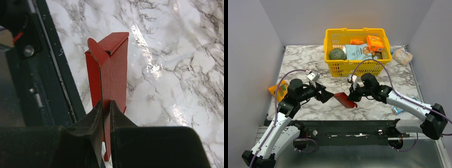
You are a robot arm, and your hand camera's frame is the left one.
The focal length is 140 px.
<question>Now determine: the box seen at [112, 66] or the spot at [155, 87], which is farther from the camera?</question>
<answer>the spot at [155, 87]</answer>
<question>The spot at [51, 23]: less than 6 inches from camera?</question>
<answer>nope</answer>
<question>Of the two, the spot at [87, 59] and the spot at [72, 92], which is closest to the camera?</question>
<answer>the spot at [87, 59]</answer>
<question>How far is the spot at [87, 59] away from the box seen at [112, 66], in inches?</question>
<answer>1.0 inches</answer>
<question>Range to the spot at [170, 41], in inches?</question>
<answer>10.7 inches</answer>
<question>What distance is the spot at [40, 17] from the camera at, in inches?</question>
<answer>14.0 inches</answer>
